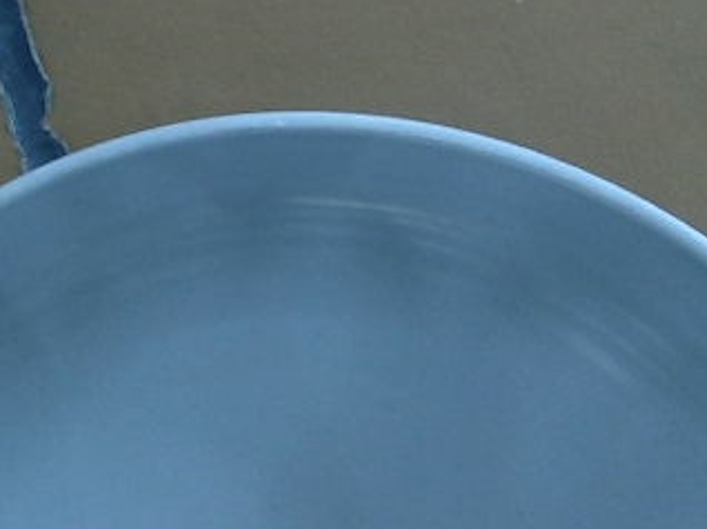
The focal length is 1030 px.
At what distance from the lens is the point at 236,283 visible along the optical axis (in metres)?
0.174

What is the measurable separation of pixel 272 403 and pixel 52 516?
0.043m

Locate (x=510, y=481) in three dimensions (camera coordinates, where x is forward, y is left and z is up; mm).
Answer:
(175, -25, -35)

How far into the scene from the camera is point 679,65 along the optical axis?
0.182 metres

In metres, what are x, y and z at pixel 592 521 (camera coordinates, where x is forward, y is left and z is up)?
(0.174, -0.038, -0.041)

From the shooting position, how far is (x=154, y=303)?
0.570 ft

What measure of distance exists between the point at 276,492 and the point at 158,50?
0.267 ft

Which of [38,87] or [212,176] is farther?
[38,87]

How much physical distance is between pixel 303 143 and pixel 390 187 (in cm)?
1.6

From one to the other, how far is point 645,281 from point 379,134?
4.5cm

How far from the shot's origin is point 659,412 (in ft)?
0.560

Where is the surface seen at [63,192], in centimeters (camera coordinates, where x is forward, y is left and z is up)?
(15.7, 4.6, 1.1)

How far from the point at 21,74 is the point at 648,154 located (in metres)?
0.113

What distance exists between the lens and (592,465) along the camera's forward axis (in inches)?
6.84

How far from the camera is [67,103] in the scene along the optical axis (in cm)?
18.5

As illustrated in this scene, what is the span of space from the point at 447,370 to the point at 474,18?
0.202 ft

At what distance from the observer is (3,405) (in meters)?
0.174

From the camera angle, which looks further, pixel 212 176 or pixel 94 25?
pixel 94 25

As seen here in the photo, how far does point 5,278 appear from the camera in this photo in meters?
0.164

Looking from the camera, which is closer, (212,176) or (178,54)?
(212,176)

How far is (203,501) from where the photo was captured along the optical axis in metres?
0.176
